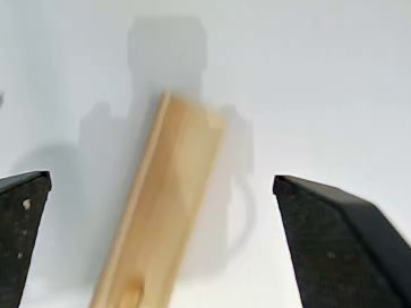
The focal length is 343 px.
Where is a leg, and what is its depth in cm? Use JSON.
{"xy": [148, 240], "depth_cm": 16.3}
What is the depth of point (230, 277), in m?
0.17
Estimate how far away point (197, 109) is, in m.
0.17
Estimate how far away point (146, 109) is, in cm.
18.5
